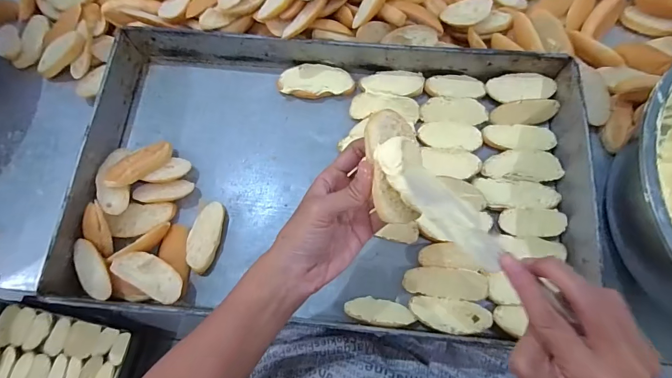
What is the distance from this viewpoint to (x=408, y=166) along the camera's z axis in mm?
282

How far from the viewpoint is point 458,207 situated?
281 millimetres

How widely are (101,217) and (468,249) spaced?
42.7 centimetres

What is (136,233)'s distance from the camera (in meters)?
0.473

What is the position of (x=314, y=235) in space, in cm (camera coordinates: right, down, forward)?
(-1.7, 3.6, 28.8)

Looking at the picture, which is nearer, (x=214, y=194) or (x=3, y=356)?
(x=214, y=194)

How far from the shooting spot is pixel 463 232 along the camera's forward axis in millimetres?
264

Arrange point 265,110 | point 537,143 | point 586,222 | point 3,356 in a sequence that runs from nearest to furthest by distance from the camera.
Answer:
point 586,222, point 537,143, point 265,110, point 3,356

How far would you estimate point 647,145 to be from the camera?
1.184ft

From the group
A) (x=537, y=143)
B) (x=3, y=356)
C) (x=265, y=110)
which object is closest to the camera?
(x=537, y=143)

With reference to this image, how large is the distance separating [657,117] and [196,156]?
0.539 metres

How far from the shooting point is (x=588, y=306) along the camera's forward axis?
0.768 feet

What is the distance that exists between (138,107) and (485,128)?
494mm

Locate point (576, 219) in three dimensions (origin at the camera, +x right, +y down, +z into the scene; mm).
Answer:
(290, 36, 448)

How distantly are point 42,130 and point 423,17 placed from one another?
1.842 ft

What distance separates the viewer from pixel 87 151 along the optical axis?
0.466 m

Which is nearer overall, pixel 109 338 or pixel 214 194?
pixel 214 194

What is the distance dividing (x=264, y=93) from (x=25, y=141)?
0.345 meters

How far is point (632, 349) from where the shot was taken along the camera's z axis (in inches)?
8.81

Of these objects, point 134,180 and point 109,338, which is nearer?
point 134,180

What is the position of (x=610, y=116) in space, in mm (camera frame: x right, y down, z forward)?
(375, -99, 509)

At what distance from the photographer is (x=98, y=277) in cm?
43.3

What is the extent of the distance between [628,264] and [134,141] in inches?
25.89
